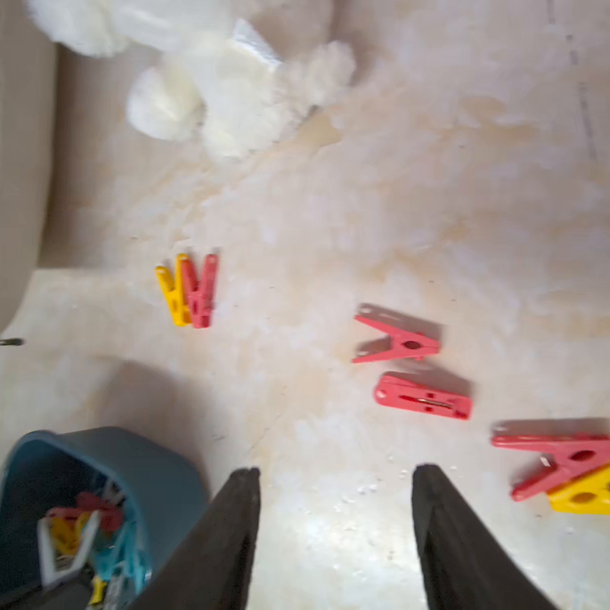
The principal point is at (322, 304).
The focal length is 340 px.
Operator: Give me the position of the white plush toy, taking the gripper's closed fingertip point as the reference, in millimeters along the camera axes (x right, y down, z forward).
Robot: (-50, -171, 94)
